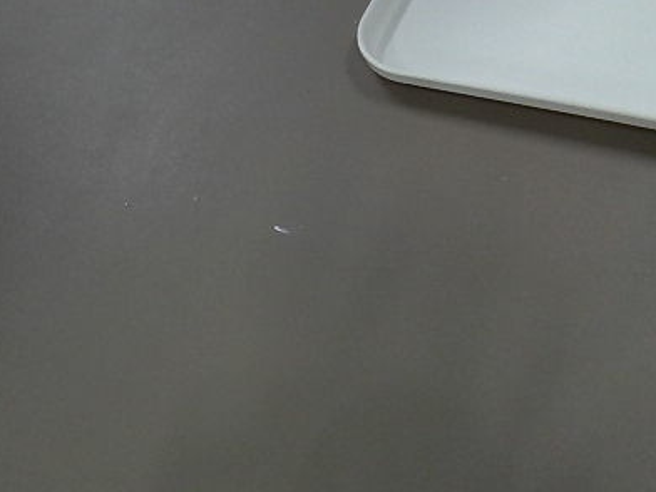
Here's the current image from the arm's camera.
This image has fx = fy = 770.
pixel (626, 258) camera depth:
12.6in
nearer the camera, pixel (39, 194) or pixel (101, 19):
pixel (39, 194)
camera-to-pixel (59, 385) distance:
13.7in
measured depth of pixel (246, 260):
14.2in
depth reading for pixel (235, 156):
15.6in
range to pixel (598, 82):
14.5in
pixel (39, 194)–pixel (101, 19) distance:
5.2in
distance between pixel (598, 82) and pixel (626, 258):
3.8in
